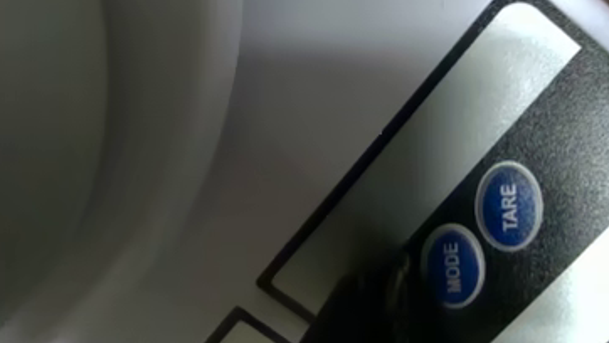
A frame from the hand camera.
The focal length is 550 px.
1. If you measured the TARE button at (510, 195) with a tape, what would you get along its longest side?
1.5 centimetres
2. Between the white scale at (428, 74) and the TARE button at (510, 195), how far is it?
2.4 centimetres
3. Could you tell me whether the TARE button at (510, 195) would fit into a gap 3 centimetres wide?
yes
